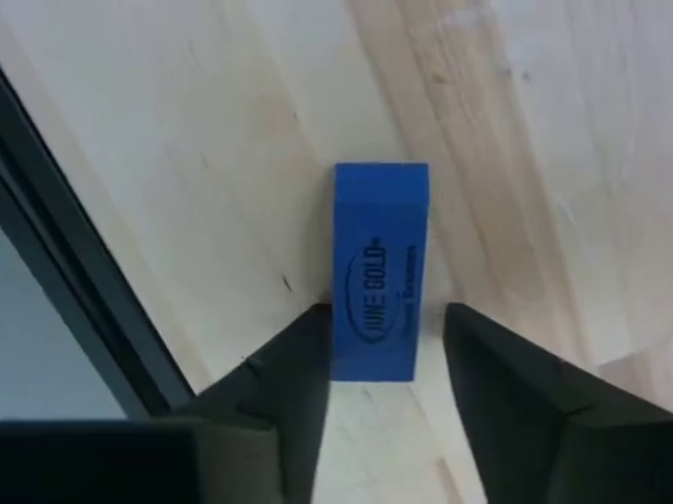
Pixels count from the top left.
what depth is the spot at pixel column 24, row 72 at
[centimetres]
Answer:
8.8 centimetres or so.
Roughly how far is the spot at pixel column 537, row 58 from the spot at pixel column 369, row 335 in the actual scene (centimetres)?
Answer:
I get 6.2 centimetres.
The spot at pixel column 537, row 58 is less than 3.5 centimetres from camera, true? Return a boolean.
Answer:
false
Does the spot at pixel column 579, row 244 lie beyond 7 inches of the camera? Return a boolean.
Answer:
false
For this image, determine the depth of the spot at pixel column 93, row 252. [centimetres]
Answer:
About 9.8 centimetres from the camera.
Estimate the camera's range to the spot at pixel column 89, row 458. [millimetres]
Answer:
Roughly 34 millimetres from the viewpoint.
